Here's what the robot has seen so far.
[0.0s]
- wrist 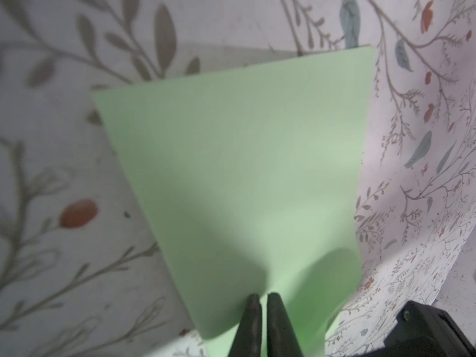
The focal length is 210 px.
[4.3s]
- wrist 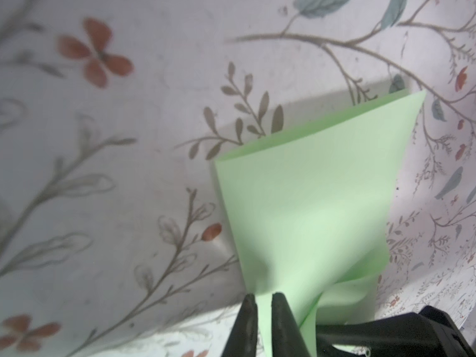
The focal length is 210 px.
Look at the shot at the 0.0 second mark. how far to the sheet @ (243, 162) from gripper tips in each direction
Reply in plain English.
Shift 0.3 in to the left, 2.5 in up and 0.2 in forward.
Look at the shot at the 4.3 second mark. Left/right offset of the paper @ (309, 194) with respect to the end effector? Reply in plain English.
0.8 in to the right, roughly.
